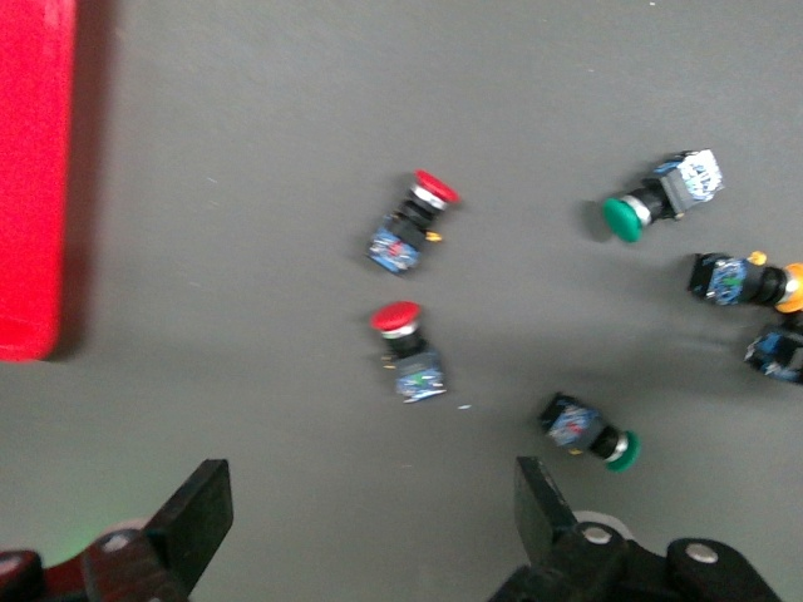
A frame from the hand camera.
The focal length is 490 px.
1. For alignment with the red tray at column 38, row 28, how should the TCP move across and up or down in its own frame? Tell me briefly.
Shift 25.1 cm left and 24.4 cm up.
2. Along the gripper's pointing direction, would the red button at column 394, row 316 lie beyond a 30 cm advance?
no
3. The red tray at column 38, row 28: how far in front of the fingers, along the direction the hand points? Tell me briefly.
Looks like 20.2 cm.
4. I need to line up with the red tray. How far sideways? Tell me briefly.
About 25.1 cm left, I think.
